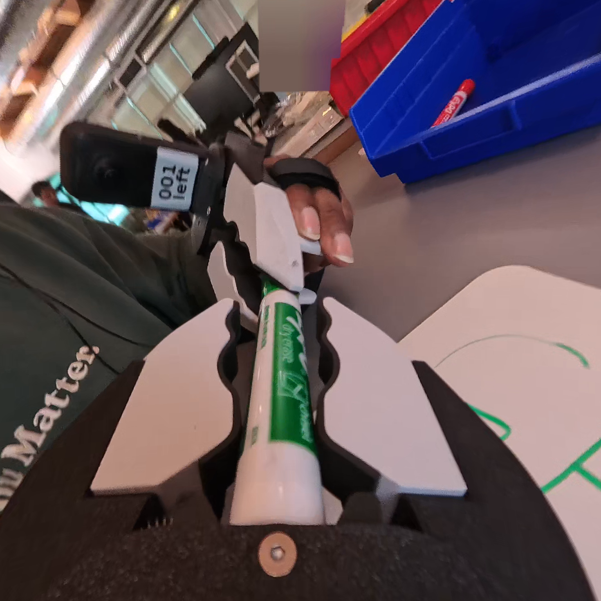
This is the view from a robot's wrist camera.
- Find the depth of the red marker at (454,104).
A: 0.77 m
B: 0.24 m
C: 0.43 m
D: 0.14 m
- C
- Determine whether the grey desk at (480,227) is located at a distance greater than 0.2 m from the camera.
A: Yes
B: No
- A
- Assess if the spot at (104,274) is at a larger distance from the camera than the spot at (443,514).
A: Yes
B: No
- A
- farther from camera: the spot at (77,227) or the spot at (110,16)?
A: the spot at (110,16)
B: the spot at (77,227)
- A
